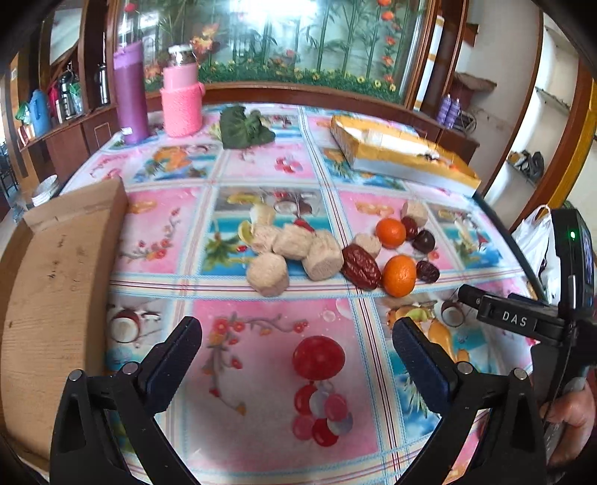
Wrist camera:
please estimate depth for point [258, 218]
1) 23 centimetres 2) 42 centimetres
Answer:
1) 23 centimetres
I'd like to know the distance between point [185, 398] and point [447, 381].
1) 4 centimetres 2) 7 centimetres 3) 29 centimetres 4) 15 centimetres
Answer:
4) 15 centimetres
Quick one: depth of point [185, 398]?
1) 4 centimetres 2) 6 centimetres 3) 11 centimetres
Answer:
3) 11 centimetres
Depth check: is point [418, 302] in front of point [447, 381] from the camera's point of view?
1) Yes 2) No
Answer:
2) No
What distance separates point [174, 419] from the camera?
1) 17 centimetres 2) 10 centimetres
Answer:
2) 10 centimetres
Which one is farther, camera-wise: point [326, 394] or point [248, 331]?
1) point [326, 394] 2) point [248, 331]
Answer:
2) point [248, 331]
